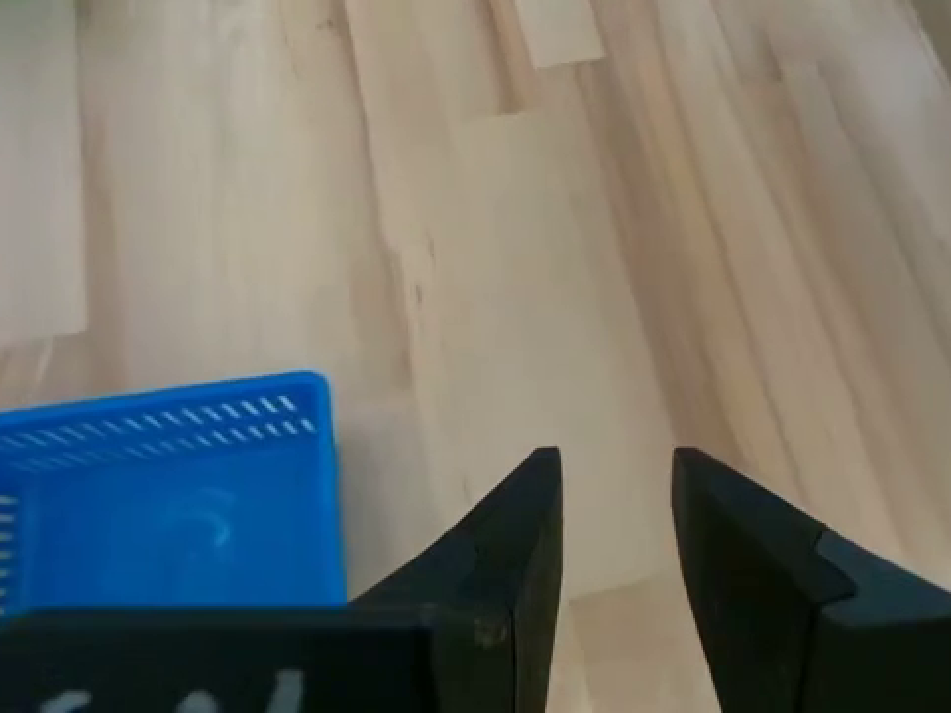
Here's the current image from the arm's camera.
[request] Figure out whether the blue basket at (x=153, y=498) lies left or right of the hand.
[reply] left
[request] How far away from the viewer does the blue basket at (x=153, y=498) sit (inches)?
[reply] 10.5 in
